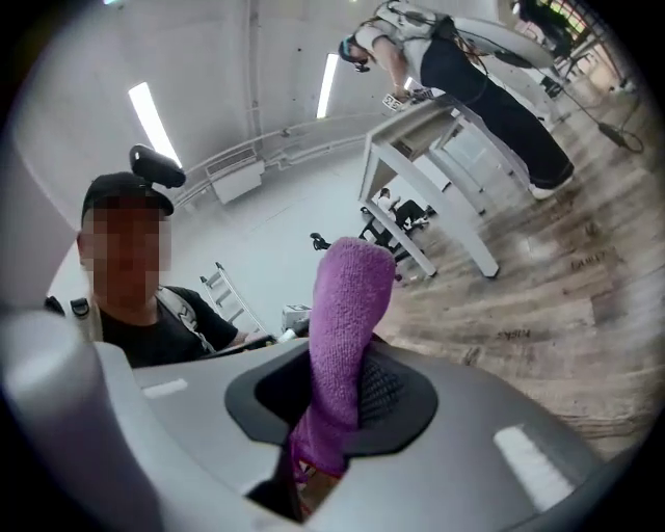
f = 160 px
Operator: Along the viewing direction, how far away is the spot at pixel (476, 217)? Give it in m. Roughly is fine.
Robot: 1.03 m
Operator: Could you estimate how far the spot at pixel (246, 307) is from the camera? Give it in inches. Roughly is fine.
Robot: 82 in
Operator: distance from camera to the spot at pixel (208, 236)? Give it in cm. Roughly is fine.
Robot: 235 cm
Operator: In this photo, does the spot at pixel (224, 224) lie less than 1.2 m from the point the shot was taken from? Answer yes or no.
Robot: no
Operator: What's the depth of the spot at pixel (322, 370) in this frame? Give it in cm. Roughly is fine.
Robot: 8 cm
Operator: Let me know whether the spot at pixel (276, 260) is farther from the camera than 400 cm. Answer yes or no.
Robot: no
